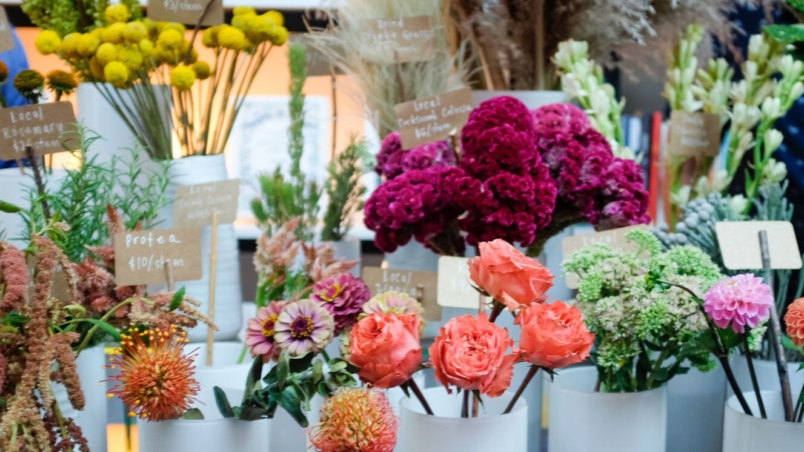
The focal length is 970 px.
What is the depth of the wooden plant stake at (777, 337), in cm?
82.6
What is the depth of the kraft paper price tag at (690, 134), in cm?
133.8
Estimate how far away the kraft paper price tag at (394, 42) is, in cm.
120.4
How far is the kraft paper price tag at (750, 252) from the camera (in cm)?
89.6
